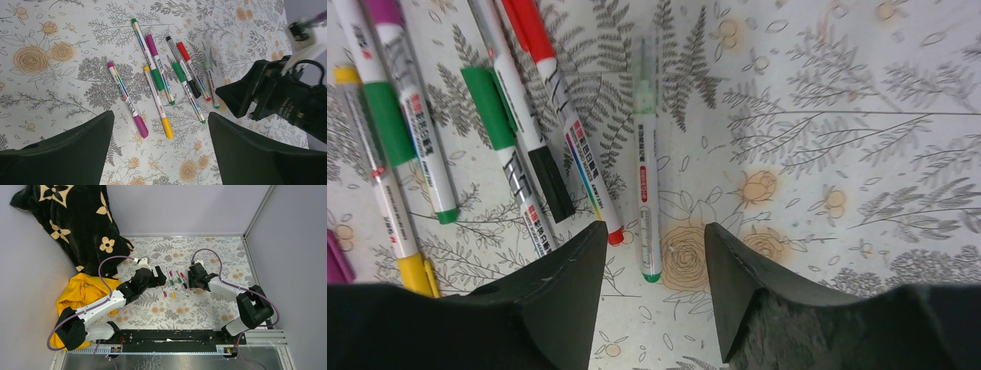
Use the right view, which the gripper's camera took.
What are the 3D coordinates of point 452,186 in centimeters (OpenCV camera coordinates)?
(-11.2, -0.1, 18.2)

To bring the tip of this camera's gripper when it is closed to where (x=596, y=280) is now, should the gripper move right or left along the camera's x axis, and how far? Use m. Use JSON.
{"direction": "left", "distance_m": 0.022}

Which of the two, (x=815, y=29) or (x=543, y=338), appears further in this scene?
(x=815, y=29)

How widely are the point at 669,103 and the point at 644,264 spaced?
3.41 inches

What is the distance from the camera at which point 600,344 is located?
0.206m

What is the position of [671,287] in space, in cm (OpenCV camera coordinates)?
(0.8, 5.9, 19.8)

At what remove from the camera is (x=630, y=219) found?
0.614 feet

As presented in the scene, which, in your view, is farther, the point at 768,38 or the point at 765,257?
the point at 768,38

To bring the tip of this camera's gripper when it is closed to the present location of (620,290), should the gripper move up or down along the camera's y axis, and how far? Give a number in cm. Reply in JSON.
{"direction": "down", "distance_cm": 4.2}

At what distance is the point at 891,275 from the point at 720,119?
0.140 m

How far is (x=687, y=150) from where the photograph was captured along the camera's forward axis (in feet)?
0.588

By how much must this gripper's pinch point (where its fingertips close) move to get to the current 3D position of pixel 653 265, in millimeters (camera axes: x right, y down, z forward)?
(-1, 23, 32)

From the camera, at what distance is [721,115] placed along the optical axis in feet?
0.574

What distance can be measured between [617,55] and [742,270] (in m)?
0.127

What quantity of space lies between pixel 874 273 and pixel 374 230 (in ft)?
0.956

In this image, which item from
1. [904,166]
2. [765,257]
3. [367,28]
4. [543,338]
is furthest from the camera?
[904,166]

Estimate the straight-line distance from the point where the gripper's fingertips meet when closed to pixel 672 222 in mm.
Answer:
40

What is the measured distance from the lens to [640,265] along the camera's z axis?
0.186 metres

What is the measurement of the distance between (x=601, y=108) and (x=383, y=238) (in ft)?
0.481

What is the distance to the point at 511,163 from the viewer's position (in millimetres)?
170

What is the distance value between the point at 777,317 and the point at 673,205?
12.8cm

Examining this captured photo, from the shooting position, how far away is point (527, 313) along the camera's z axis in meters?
0.061

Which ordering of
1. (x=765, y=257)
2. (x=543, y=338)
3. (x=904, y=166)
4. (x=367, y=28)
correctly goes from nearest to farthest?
(x=543, y=338), (x=765, y=257), (x=367, y=28), (x=904, y=166)

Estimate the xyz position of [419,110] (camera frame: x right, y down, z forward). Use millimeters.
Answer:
(-118, -39, 164)

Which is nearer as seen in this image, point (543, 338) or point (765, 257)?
point (543, 338)

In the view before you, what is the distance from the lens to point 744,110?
0.573 ft

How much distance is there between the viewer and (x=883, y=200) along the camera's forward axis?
18.7cm
